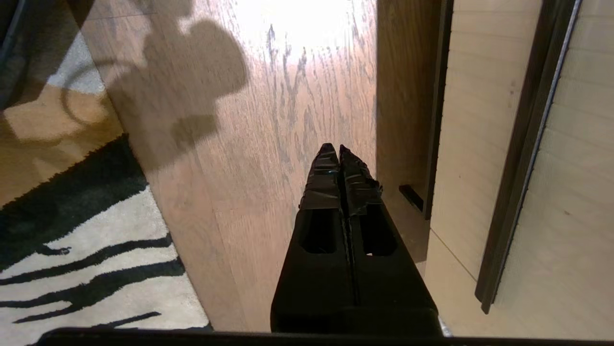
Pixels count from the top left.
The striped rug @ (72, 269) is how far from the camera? Around 52.7 cm.
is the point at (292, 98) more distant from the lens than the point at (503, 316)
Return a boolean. True
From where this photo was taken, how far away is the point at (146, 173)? Around 48.5 cm.
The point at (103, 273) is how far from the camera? Around 54.6 cm.
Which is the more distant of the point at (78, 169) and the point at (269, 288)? The point at (269, 288).
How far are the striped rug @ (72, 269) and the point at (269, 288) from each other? Around 35.7 cm.
